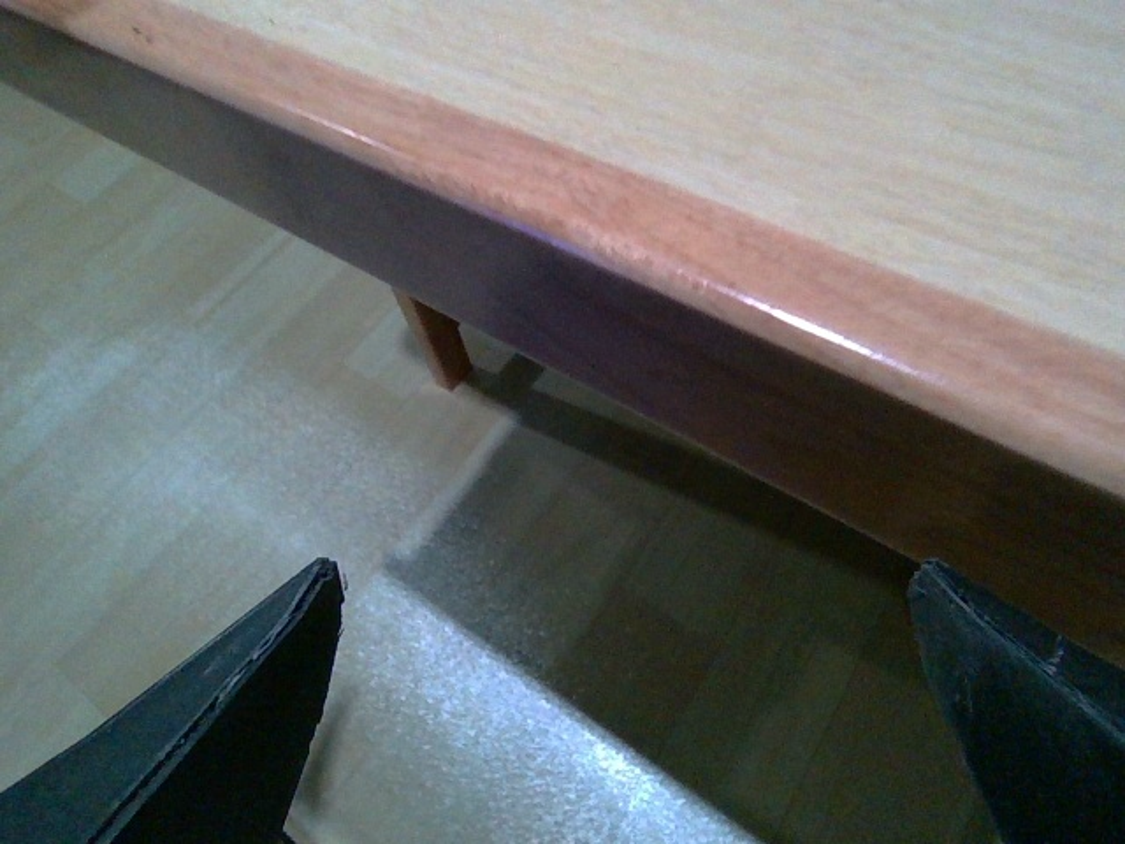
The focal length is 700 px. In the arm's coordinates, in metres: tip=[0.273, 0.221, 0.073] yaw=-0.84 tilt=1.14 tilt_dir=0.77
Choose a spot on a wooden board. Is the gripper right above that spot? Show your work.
Wooden board: pixel (704, 247)
Where the gripper would land: (617, 590)
Gap right in the image ~ 0.016 m
Gap up in the image ~ 0.051 m
Image right, in the arm's axes = (cos(yaw), sin(yaw)) = (cos(-0.84), sin(-0.84)) = (0.667, -0.745)
Image up, in the arm's axes = (-sin(yaw), cos(yaw)) = (0.745, 0.667)
Move = gap right * image right + gap up * image up = 0.016 * (0.667, -0.745) + 0.051 * (0.745, 0.667) = (0.049, 0.022) m
Goal = tip + move = (0.273, 0.221) + (0.049, 0.022) = (0.322, 0.243) m
Distance to move = sqrt(0.049**2 + 0.022**2) = 0.054 m
Lined up (within 0.02 m)? 0.054 >= 0.02, so no
